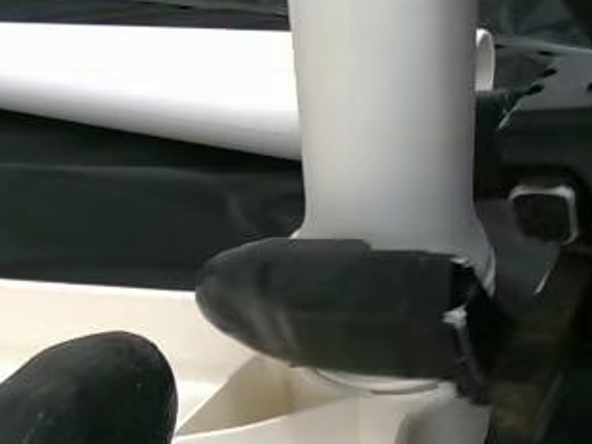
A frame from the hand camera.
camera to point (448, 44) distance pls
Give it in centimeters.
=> 14.1 cm
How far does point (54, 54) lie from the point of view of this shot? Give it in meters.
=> 0.348 m
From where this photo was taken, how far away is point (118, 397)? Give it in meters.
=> 0.081 m
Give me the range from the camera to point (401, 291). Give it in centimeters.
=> 12.5 cm
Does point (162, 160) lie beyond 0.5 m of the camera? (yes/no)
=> no
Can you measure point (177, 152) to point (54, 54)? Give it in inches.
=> 3.2 in
